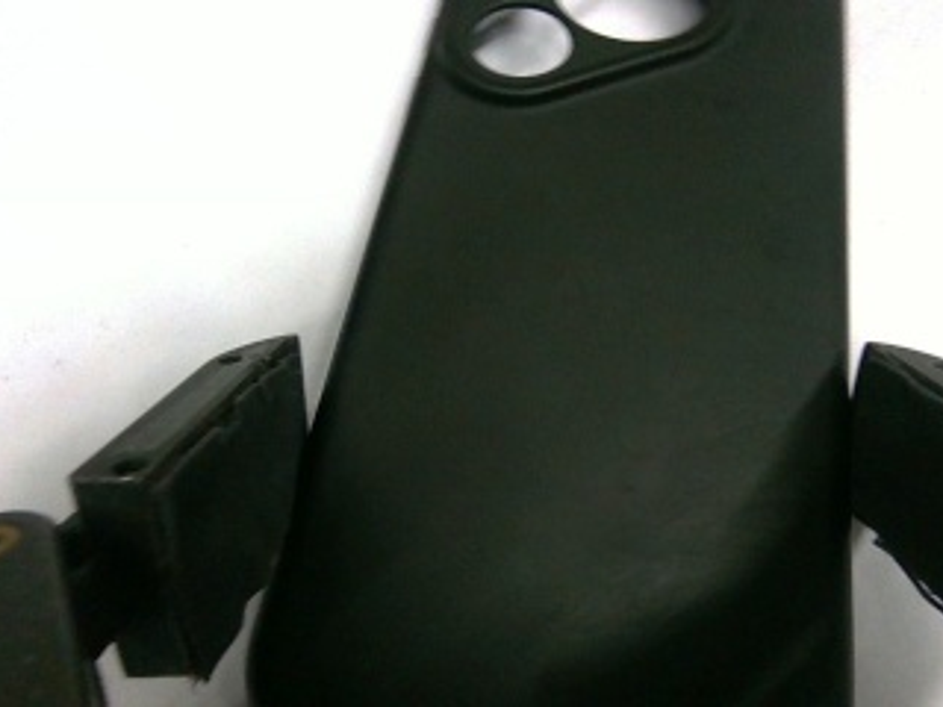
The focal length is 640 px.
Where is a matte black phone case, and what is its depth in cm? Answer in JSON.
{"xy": [564, 546], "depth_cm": 8.3}
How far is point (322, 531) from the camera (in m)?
0.085
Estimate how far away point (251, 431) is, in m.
0.076
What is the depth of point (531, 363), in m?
0.091
